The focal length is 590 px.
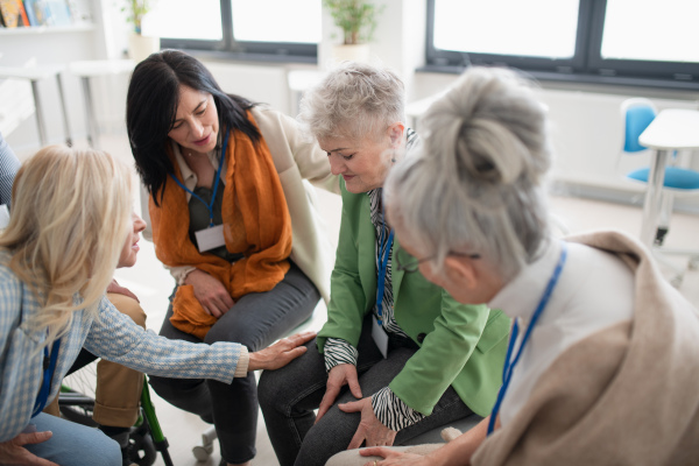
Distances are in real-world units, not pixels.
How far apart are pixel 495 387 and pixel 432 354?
0.20 m

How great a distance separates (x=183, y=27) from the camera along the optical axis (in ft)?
20.1

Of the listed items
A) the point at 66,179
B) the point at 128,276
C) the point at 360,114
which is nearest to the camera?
the point at 66,179

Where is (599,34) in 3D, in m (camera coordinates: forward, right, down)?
(4.18, 1.76, -1.40)

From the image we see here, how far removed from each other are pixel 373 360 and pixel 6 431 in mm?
821

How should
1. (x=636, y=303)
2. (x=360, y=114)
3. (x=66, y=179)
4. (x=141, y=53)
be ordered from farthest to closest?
(x=141, y=53)
(x=360, y=114)
(x=66, y=179)
(x=636, y=303)

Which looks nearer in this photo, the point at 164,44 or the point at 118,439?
the point at 118,439

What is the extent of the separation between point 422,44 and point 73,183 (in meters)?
4.16

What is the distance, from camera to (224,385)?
5.27 feet

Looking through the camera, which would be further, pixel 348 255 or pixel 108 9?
pixel 108 9

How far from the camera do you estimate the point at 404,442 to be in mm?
1341

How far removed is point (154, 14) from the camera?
20.0ft

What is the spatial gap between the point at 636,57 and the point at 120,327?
160 inches

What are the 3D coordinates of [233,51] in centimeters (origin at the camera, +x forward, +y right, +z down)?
(590, -115, -180)

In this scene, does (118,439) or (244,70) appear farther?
(244,70)

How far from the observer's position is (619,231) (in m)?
0.89

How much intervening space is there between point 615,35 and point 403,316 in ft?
11.9

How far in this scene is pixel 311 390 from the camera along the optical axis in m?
1.49

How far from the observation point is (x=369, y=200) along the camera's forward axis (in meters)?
1.49

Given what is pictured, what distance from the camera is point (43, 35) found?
18.5 feet

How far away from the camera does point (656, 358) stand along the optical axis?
73cm

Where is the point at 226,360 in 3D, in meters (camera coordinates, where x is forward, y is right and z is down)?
(1.46, -0.30, 0.31)

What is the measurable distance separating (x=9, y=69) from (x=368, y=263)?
4.35m
